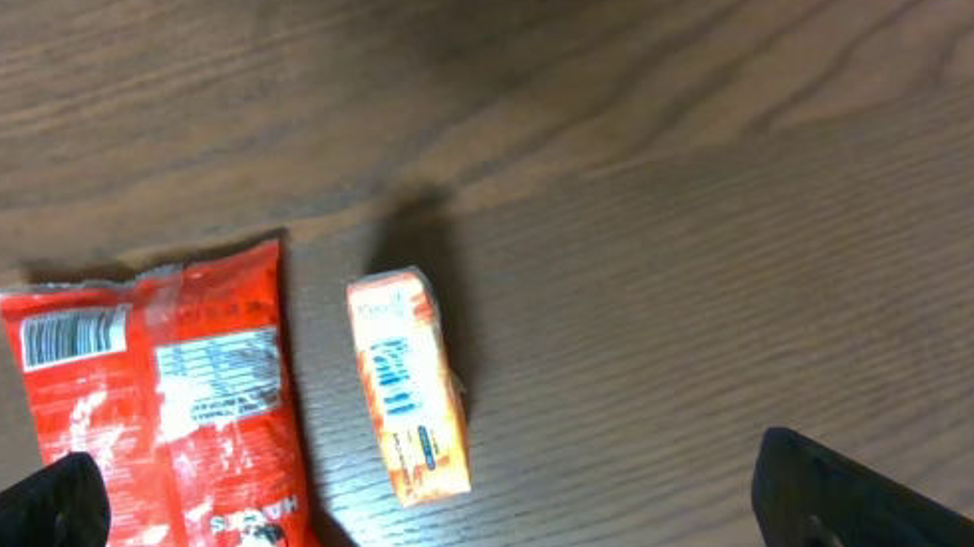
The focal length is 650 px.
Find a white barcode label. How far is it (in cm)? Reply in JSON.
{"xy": [72, 335], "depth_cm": 23.5}
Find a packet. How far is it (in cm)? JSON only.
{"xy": [404, 370], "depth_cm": 20.8}
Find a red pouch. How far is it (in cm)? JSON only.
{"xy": [148, 355], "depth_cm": 23.2}
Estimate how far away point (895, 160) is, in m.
0.253
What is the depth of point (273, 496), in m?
0.238
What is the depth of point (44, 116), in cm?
26.4
